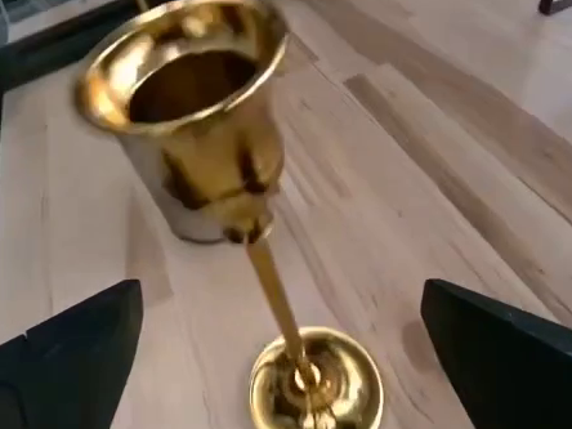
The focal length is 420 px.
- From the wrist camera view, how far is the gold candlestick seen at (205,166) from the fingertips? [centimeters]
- ~5.6 cm.
